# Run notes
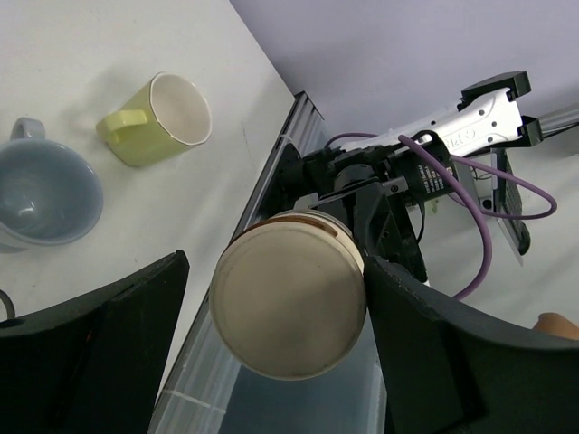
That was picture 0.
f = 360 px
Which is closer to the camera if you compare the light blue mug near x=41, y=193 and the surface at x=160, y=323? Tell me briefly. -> The nearer one is the surface at x=160, y=323.
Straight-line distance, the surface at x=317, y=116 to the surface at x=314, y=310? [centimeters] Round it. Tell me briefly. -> Close to 80cm.
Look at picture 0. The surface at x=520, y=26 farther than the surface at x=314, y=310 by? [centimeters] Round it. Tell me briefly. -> 51cm, approximately.
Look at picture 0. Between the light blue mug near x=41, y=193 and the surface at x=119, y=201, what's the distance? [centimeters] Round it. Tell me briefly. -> Around 10cm.
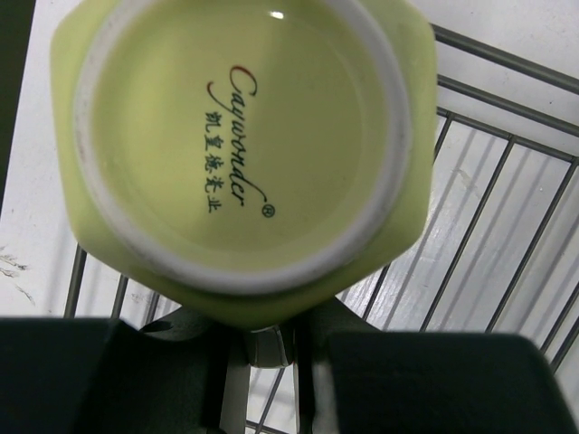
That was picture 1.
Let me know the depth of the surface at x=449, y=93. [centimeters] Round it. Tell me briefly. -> It's 18cm away.
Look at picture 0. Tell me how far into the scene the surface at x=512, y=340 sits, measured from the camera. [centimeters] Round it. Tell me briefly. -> About 6cm from the camera.
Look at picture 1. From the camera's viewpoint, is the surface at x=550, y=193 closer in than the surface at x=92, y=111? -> No
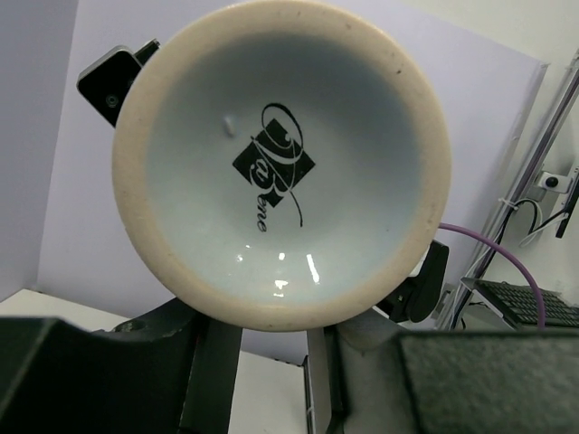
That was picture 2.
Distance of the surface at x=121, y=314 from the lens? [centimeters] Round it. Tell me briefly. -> Approximately 90cm.
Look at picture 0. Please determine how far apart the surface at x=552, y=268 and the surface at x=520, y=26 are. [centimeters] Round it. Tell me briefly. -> That's roughly 83cm.
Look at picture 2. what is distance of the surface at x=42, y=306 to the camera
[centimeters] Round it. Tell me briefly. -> 79cm.
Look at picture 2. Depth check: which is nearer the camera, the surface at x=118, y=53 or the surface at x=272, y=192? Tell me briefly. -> The surface at x=272, y=192.
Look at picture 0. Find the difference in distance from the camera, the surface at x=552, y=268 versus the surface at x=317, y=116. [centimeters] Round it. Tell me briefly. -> My estimate is 26cm.
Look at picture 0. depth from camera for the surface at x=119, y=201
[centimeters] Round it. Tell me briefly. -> Depth: 42cm.
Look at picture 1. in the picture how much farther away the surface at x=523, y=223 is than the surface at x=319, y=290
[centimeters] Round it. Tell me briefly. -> 12cm.
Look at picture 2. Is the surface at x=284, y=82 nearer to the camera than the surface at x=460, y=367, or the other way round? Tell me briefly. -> The surface at x=460, y=367.
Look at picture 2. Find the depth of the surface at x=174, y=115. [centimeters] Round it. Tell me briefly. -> I'd say 7cm.
